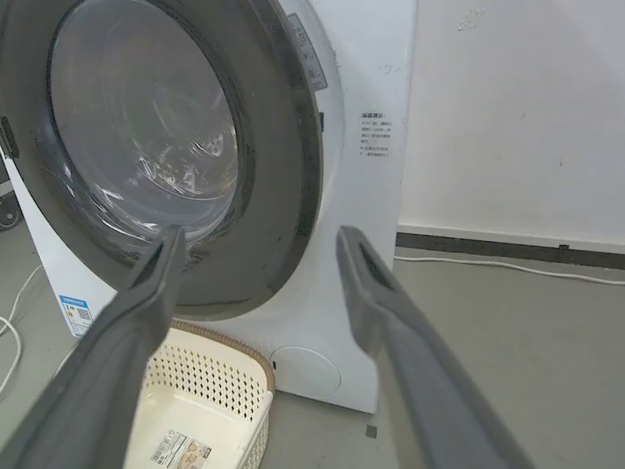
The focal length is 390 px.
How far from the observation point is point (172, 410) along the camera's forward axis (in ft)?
2.12

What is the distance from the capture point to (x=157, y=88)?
0.46m

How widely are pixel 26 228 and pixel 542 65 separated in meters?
1.57

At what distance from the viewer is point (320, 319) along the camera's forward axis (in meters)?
0.55

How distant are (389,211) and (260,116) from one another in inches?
7.06

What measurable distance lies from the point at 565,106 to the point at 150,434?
1.02 metres

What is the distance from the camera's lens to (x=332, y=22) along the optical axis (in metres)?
0.36

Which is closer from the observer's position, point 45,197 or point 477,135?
point 45,197

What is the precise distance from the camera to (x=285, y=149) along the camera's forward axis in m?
0.39

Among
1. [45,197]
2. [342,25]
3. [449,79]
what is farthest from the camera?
[449,79]

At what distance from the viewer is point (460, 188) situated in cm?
98.8

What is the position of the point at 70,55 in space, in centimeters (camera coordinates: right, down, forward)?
(-31.4, -23.4, 44.2)

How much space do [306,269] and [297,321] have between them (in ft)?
0.31

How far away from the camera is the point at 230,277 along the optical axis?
1.618 ft

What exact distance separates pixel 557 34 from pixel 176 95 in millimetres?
767

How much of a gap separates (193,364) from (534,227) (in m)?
0.84

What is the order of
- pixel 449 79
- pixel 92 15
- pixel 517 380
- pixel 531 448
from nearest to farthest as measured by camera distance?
pixel 92 15 < pixel 531 448 < pixel 517 380 < pixel 449 79

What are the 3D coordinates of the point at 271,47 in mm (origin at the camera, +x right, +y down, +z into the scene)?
(-37, -171, 340)

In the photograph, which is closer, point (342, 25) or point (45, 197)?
point (342, 25)

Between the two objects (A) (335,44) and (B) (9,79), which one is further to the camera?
(B) (9,79)

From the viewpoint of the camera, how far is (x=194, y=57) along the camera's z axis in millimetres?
421

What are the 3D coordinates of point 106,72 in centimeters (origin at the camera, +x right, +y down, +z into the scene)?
(-27.1, -21.5, 45.9)

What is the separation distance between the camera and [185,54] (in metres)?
0.42
